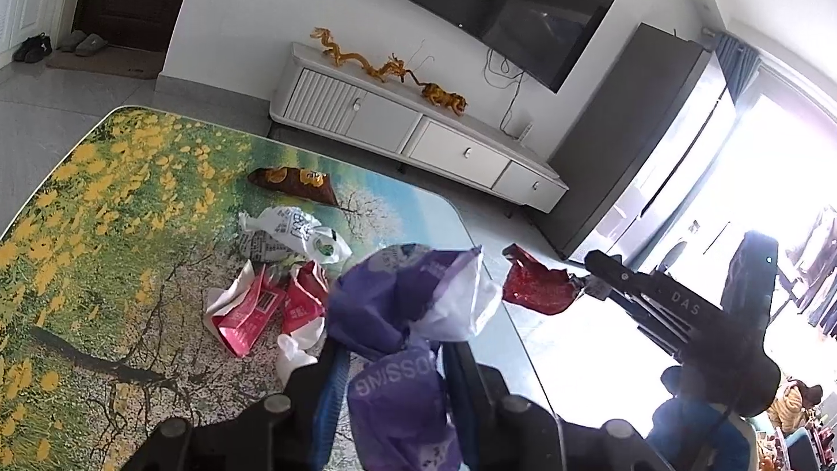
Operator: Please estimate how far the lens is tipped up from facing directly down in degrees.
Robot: 61 deg
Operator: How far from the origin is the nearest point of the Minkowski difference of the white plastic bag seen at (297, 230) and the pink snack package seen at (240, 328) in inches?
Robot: 1.3 inches
